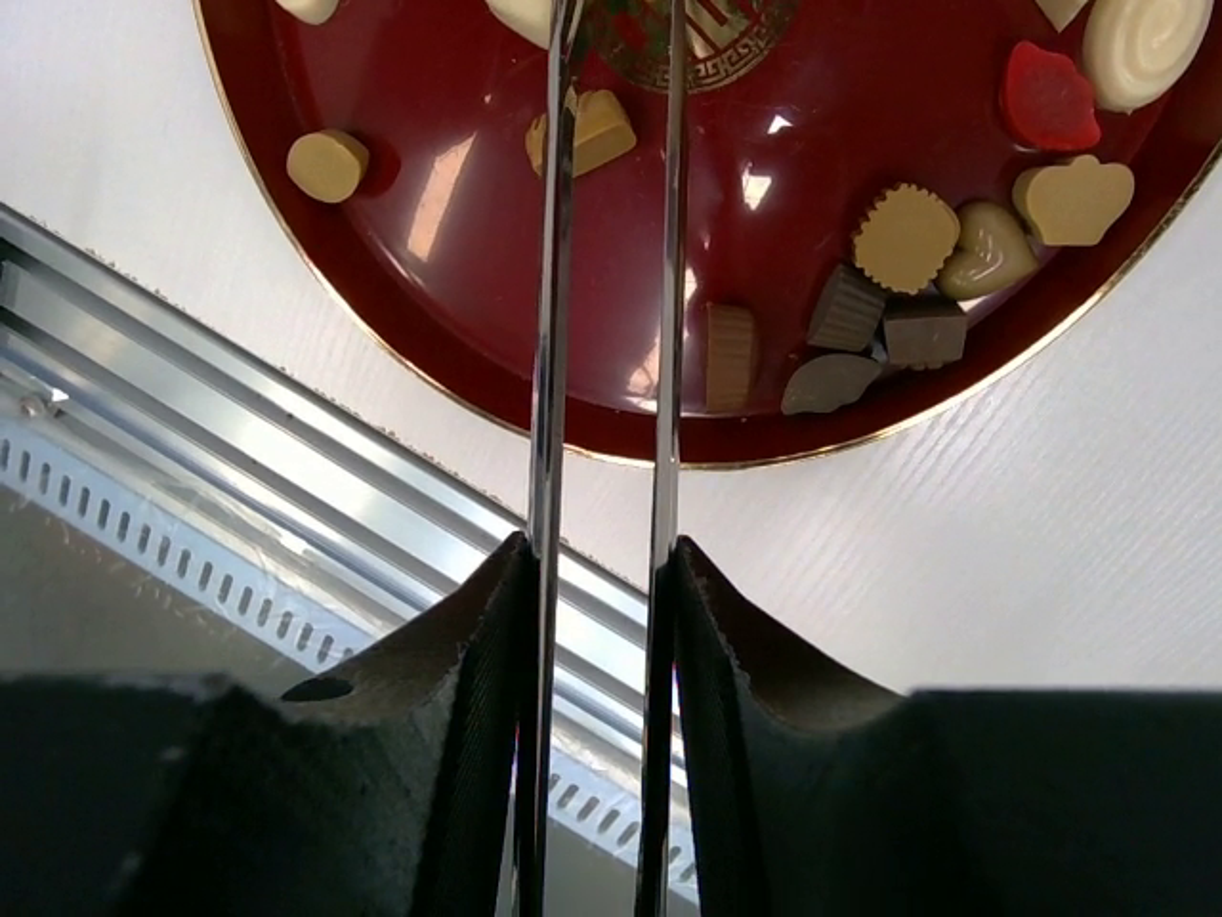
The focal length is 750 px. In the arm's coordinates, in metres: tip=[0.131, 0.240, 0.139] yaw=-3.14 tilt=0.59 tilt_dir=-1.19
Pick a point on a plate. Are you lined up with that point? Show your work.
Plate: pixel (825, 104)
Spot straight below the gripper: (688, 399)
Offset right in the image ≈ 0.037 m
Offset up in the image ≈ 0.094 m
Image right, in the arm's axes = (cos(yaw), sin(yaw)) = (cos(-3.14), sin(-3.14)) = (-1.000, -0.002)
Image up, in the arm's axes = (-sin(yaw), cos(yaw)) = (0.002, -1.000)
Move = offset right × image right + offset up × image up = 0.037 × (-1.000, -0.002) + 0.094 × (0.002, -1.000) = (-0.037, -0.094) m
Goal = tip + move = (0.131, 0.240) + (-0.037, -0.094) = (0.094, 0.146) m
Distance to move = √((-0.037)² + (-0.094)²) = 0.101 m
Lined up (within 0.02 m)? 0.101 ≥ 0.02, so no
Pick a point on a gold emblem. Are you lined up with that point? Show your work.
Gold emblem: pixel (732, 33)
Spot straight below the gripper: (688, 399)
Offset right in the image ≈ 0.008 m
Offset up in the image ≈ 0.113 m
Image right, in the arm's axes = (cos(yaw), sin(yaw)) = (cos(-3.14), sin(-3.14)) = (-1.000, -0.002)
Image up, in the arm's axes = (-sin(yaw), cos(yaw)) = (0.002, -1.000)
Move = offset right × image right + offset up × image up = 0.008 × (-1.000, -0.002) + 0.113 × (0.002, -1.000) = (-0.008, -0.113) m
Goal = tip + move = (0.131, 0.240) + (-0.008, -0.113) = (0.123, 0.127) m
Distance to move = √((-0.008)² + (-0.113)²) = 0.113 m
Lined up (within 0.02 m)? 0.113 ≥ 0.02, so no
